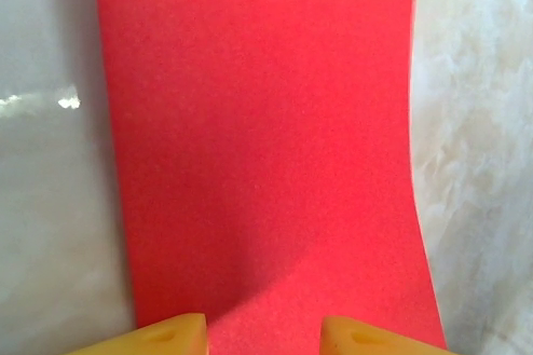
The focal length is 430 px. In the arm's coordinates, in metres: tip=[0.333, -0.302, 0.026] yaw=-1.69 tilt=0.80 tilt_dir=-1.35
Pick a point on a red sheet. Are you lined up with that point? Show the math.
Red sheet: pixel (257, 46)
Where the gripper would land if lowered straight down: (238, 320)
Gap right in the picture ≈ 0.006 m
Gap up in the picture ≈ 0.062 m
Picture right, in the arm's axes = (cos(yaw), sin(yaw)) = (cos(-1.69), sin(-1.69)) = (-0.119, -0.993)
Picture up, in the arm's axes = (-sin(yaw), cos(yaw)) = (0.993, -0.119)
Move = gap right · picture right + gap up · picture up = 0.006 · (-0.119, -0.993) + 0.062 · (0.993, -0.119) = (0.061, -0.013) m
Target = tip + move = (0.333, -0.302) + (0.061, -0.013) = (0.394, -0.315) m
Length of the move = √(0.061² + (-0.013)²) = 0.062 m
Lined up (within 0.02 m)? 0.062 ≥ 0.02, so no
